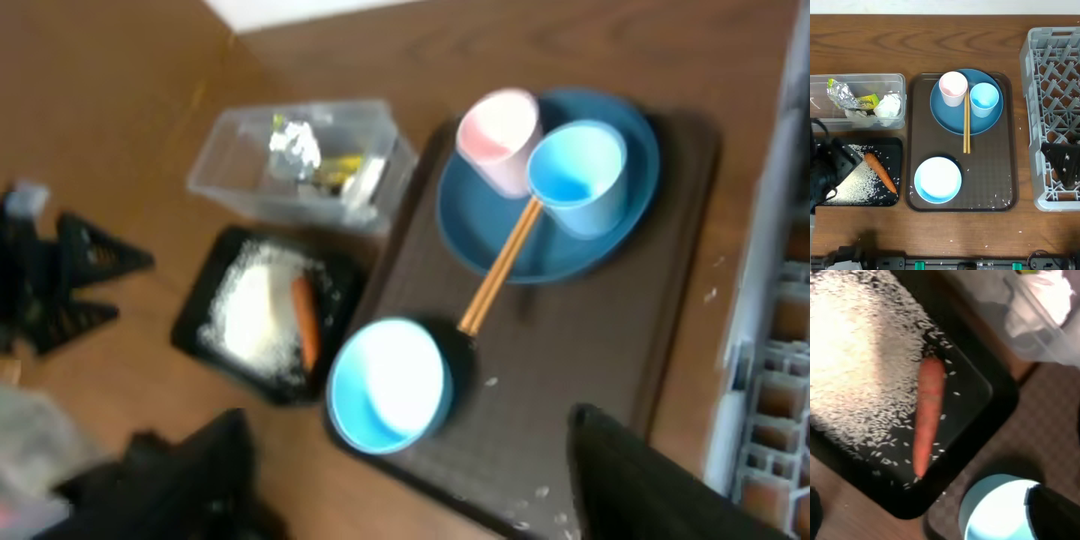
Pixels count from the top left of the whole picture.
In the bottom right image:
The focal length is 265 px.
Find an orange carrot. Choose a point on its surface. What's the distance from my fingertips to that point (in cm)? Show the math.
Where the fingertips would meet: at (918, 499), depth ≈ 9.5 cm
Orange carrot: at (927, 413), depth ≈ 27.1 cm
Ahead = object depth - fingertip depth = 27.1 - 9.5 = 17.6 cm
Right of the fingertips ≈ 0.8 cm
Down from the fingertips ≈ -2.6 cm
Total distance = √(ahead² + right² + down²) = √(17.6² + 0.8² + (-2.6)²) = 17.8 cm
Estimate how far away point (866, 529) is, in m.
0.300
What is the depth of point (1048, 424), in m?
0.342
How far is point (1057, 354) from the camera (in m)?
0.245
